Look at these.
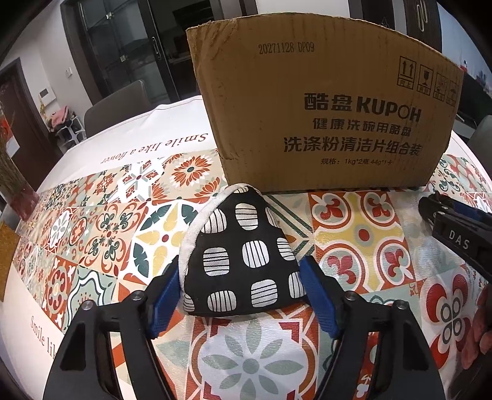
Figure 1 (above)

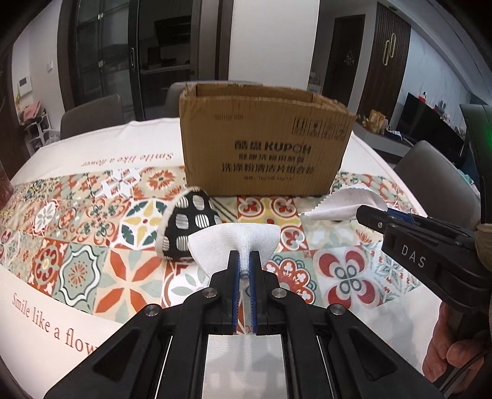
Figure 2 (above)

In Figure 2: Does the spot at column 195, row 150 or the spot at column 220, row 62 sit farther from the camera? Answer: the spot at column 220, row 62
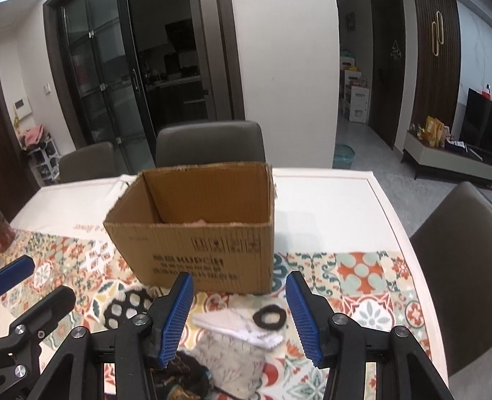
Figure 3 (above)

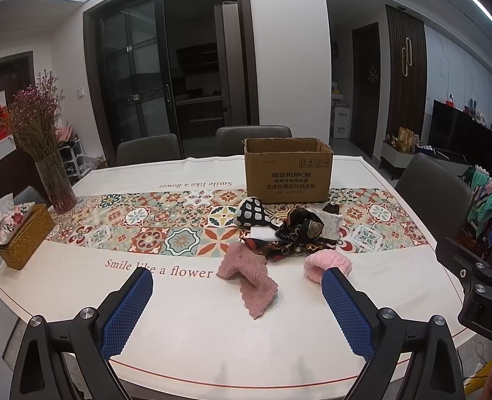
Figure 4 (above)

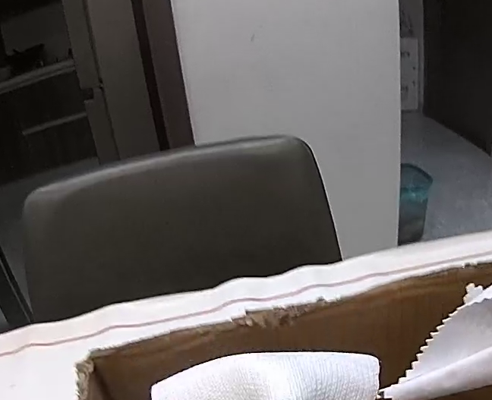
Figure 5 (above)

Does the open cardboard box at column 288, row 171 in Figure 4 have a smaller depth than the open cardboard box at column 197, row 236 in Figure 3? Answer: nope
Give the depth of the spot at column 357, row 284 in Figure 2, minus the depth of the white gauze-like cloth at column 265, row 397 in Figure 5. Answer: 87 mm
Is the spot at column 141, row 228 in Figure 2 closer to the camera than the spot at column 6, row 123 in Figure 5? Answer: yep
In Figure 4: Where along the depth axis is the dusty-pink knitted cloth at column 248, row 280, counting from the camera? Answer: roughly 373 mm
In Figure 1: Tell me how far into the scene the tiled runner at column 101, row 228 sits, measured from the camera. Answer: roughly 199 mm
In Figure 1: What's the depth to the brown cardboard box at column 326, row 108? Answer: roughly 104 mm
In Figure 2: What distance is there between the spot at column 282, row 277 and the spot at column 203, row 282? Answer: roughly 91 mm
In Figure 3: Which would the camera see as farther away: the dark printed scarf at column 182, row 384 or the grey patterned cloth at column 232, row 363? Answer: the grey patterned cloth
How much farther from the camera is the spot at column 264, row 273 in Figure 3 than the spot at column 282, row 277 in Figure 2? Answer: 74 mm
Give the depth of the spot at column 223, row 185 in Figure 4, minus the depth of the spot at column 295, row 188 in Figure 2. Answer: 423 mm
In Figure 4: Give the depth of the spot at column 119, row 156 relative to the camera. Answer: roughly 982 mm
